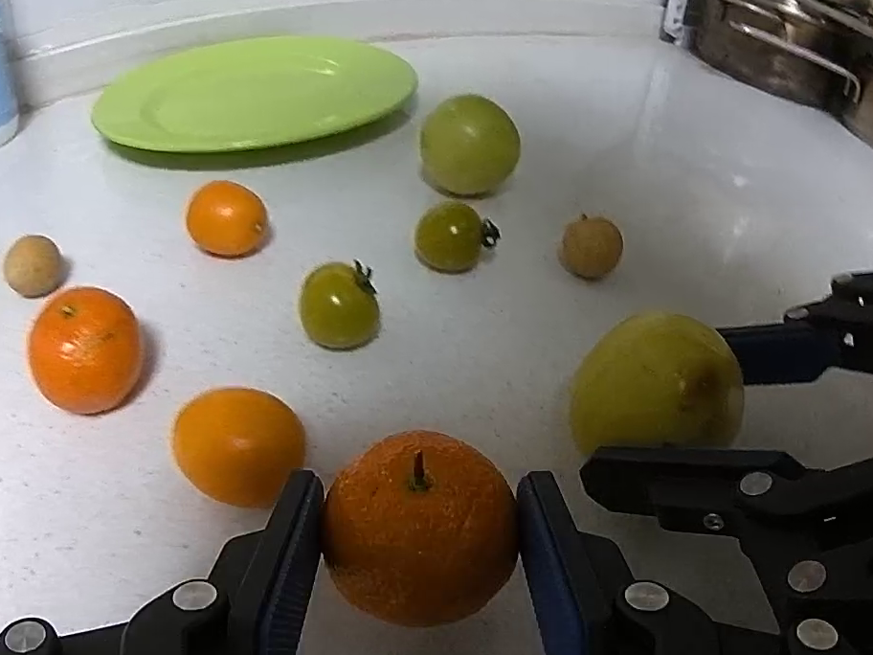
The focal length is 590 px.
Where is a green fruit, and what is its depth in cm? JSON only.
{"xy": [662, 379], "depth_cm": 13.0}
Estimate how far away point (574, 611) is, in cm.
7.6
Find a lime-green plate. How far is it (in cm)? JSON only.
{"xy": [269, 90], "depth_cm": 38.2}
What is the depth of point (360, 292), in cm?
19.4
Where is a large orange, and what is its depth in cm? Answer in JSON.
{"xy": [417, 539], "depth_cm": 9.9}
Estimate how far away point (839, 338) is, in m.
0.137
